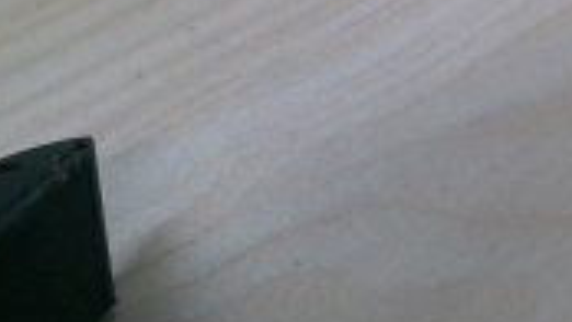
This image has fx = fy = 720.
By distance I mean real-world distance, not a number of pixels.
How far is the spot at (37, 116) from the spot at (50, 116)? Approximately 0.2 cm
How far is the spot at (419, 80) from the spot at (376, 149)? Approximately 1.4 cm
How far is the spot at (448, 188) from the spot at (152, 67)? Approximately 5.1 cm
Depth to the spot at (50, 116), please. Approximately 11.8 cm
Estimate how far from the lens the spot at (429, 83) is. Approximately 11.0 cm
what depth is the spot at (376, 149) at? Approximately 10.7 cm
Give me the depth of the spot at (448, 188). Approximately 10.3 cm
